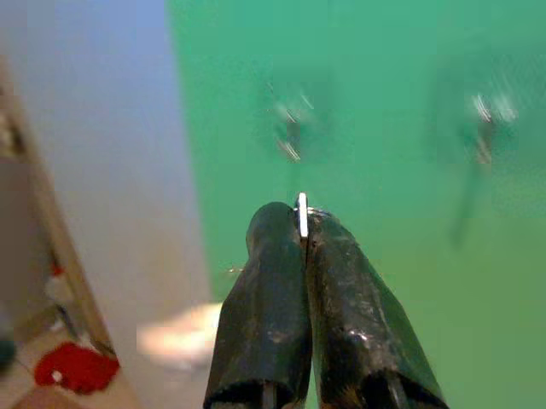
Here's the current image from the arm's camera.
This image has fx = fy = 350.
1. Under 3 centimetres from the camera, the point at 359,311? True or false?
false
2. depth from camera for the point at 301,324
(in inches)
2.3
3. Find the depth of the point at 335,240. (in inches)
3.0
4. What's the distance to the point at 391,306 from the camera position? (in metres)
0.062
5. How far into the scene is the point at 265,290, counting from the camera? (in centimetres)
6.3
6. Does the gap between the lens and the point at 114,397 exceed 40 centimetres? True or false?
true
